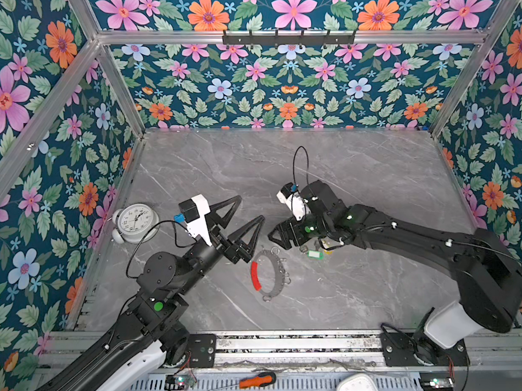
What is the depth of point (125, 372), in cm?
57.2
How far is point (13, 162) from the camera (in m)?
0.633
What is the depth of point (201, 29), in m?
0.942
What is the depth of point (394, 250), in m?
0.567
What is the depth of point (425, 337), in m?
0.652
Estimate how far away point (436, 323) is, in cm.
61.2
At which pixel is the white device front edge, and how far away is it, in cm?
(357, 384), 68.7 cm
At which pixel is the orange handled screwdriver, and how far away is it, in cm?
(263, 378), 70.3 cm
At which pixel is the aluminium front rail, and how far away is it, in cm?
(342, 349), 76.8 cm
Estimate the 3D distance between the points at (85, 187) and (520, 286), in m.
1.060
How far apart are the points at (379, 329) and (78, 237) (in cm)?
87.3
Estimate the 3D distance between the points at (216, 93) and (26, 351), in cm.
88.2
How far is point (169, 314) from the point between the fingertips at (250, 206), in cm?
24.1
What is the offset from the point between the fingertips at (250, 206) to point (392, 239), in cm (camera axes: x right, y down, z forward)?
26.1, 4.6, -8.0
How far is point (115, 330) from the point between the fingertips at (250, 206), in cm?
31.0
